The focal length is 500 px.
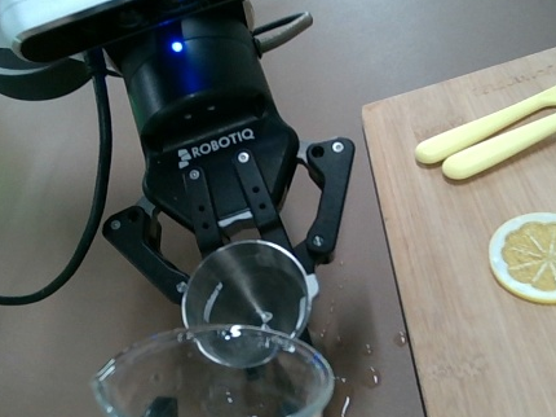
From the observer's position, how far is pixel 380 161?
372 millimetres

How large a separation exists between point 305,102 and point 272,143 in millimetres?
253

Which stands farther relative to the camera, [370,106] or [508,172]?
[370,106]

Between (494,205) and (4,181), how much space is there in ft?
1.779

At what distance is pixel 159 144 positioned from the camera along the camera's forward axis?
23.9cm

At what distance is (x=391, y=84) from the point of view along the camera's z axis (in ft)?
1.485

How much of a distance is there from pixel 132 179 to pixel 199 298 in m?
0.324

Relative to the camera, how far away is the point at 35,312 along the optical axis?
1.382 ft

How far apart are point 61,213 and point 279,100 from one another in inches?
9.81

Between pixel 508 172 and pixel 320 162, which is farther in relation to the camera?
pixel 508 172

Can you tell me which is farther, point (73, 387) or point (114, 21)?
point (73, 387)

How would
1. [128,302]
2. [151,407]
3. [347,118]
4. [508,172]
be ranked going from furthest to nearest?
[347,118] > [128,302] > [508,172] > [151,407]

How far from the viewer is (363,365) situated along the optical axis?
0.954 feet

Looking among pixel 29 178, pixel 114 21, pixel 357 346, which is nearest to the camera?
pixel 114 21

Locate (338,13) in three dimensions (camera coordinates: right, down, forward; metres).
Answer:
(0.066, -0.213, 0.566)

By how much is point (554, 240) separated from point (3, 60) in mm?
318

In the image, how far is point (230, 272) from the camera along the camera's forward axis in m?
0.205

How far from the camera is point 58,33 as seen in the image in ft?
0.604

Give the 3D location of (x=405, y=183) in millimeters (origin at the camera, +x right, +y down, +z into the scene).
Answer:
(88, -17, 350)

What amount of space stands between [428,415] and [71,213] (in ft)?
1.291

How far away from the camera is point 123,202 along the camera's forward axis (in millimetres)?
479

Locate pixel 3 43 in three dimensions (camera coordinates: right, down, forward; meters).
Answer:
(-0.141, -0.084, 0.256)

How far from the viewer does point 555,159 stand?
319 mm
